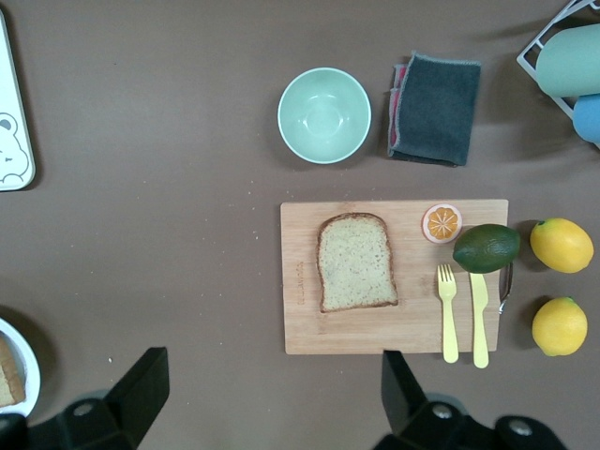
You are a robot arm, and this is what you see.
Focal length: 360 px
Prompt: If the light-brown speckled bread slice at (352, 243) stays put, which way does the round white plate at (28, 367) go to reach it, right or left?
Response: right

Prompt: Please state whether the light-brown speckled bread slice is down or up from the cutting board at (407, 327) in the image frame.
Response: up

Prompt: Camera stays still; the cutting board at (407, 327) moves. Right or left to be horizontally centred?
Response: left

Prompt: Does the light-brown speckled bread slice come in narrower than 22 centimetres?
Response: yes

